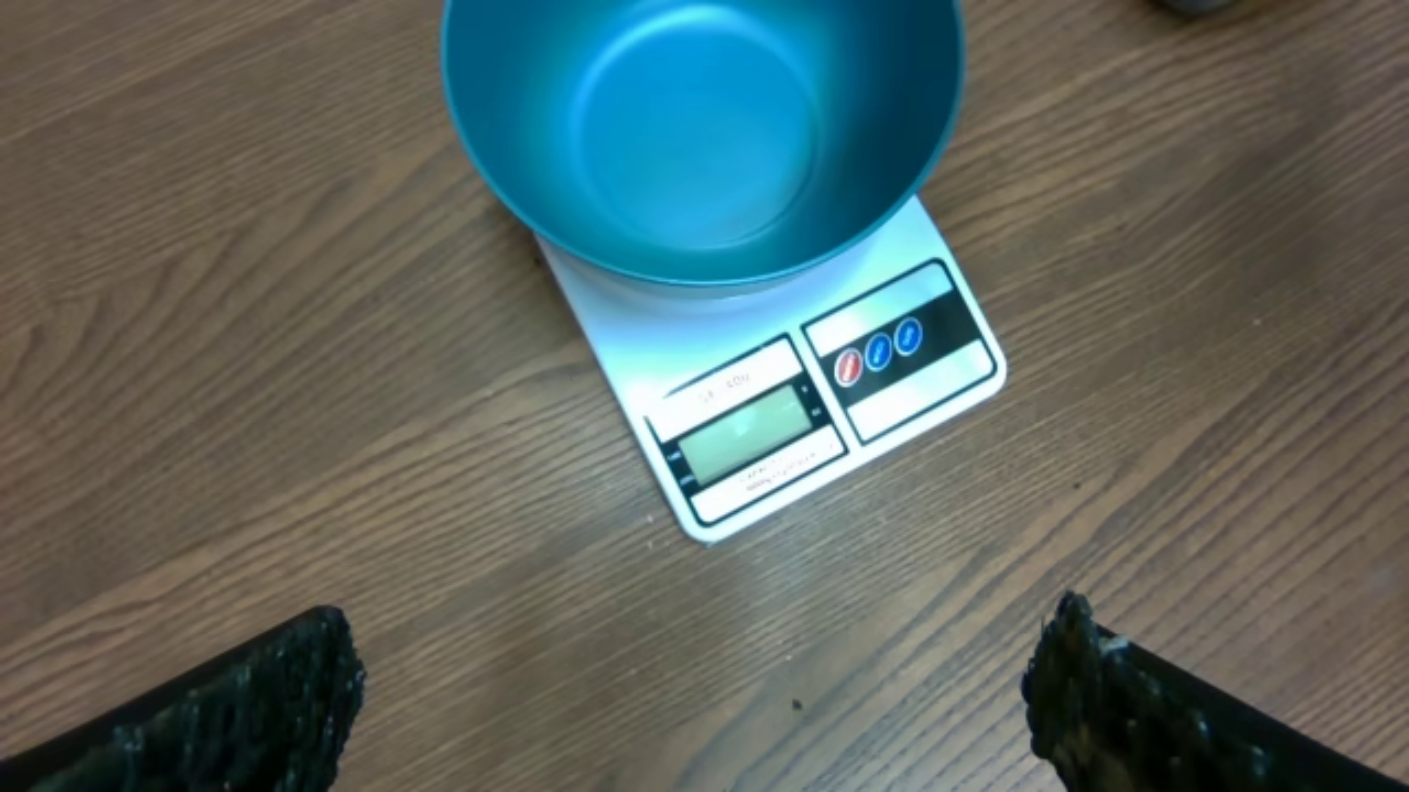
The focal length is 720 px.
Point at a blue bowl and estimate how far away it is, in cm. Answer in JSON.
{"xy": [701, 135], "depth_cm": 29.0}
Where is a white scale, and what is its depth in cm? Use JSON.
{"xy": [776, 381], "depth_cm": 29.2}
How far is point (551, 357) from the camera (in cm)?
31.1
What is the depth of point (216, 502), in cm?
29.6
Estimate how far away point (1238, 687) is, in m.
0.293
